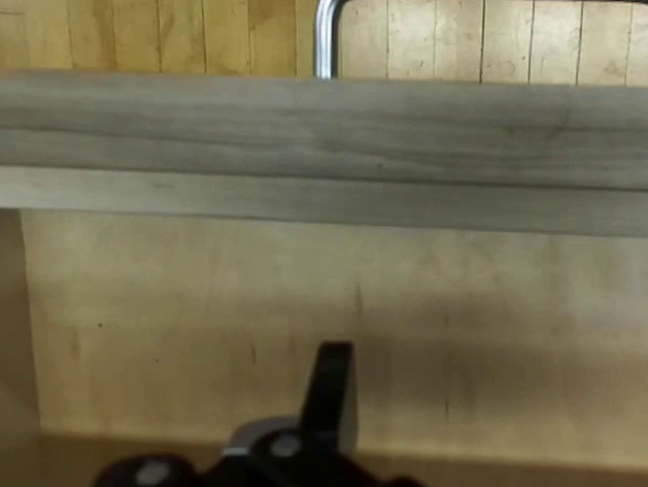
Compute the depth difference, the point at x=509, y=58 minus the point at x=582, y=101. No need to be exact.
roughly 77cm
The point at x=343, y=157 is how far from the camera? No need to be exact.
roughly 16cm
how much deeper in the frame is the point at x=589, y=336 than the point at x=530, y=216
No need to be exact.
roughly 11cm
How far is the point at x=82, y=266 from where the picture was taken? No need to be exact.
roughly 29cm
